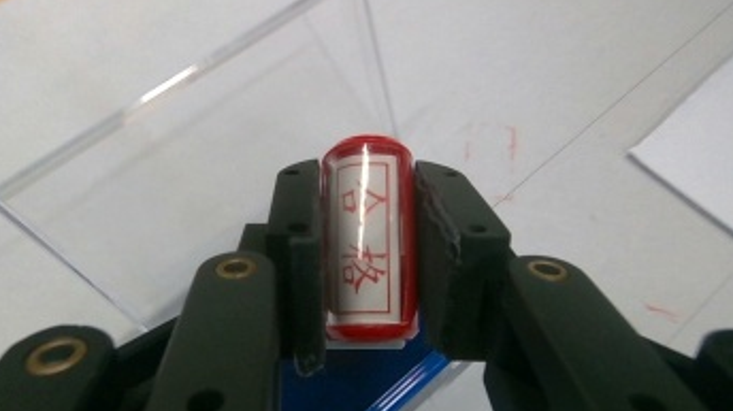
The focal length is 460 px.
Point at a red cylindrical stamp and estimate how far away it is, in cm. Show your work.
Location: (367, 165)
Endpoints: (365, 136), (373, 339)
Apparent size = sqrt((373 - 365)^2 + (339 - 136)^2) = 203 px
True size ≈ 4.6 cm
Distance from the camera = focal length * true size / apparent size = 460 * 4.6 / 203 = 10.4 cm
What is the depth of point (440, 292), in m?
0.091
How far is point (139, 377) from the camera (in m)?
0.074
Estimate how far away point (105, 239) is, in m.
0.223
